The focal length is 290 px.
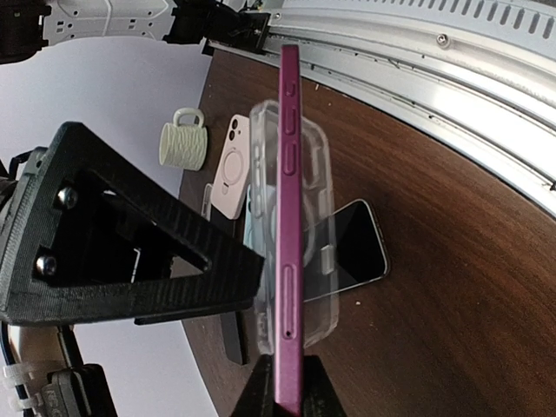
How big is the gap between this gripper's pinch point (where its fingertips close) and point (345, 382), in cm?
21.3

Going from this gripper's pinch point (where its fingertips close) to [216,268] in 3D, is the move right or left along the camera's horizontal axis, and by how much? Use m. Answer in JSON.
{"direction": "left", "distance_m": 0.021}

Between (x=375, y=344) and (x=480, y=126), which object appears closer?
(x=480, y=126)

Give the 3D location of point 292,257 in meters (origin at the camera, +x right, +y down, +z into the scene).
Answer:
(0.002, 0.010, 0.075)

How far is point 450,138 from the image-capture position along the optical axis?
0.182 meters

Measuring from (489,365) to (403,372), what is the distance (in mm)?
77

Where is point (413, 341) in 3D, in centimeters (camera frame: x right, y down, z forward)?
(10.2, 9.9, 20.4)

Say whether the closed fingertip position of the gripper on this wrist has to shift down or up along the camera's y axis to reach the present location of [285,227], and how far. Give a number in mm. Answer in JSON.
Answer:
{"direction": "up", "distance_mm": 50}

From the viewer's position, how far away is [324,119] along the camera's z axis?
293mm

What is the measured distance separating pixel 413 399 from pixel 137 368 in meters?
0.697

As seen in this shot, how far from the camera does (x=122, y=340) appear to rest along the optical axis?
2.231 ft

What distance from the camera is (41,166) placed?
0.064m

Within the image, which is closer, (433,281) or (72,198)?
(72,198)

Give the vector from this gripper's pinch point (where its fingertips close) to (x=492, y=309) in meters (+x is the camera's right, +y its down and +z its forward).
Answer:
(0.136, 0.008, 0.061)

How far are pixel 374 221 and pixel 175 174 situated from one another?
0.678 metres

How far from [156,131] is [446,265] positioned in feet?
2.340

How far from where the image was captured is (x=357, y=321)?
254 millimetres

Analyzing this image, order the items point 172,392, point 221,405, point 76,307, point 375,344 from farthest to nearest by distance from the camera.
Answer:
point 172,392 → point 221,405 → point 375,344 → point 76,307

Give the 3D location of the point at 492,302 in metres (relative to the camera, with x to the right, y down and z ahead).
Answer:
(0.137, 0.056, 0.155)

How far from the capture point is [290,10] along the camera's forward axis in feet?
1.111

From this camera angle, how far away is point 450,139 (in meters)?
0.182

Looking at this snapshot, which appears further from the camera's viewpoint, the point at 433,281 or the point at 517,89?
the point at 433,281

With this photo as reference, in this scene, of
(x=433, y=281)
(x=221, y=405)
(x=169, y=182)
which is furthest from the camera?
(x=169, y=182)

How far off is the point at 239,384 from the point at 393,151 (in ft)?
1.515

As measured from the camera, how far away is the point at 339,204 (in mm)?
277

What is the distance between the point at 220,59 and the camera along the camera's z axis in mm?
546

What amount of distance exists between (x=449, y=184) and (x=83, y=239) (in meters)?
0.212
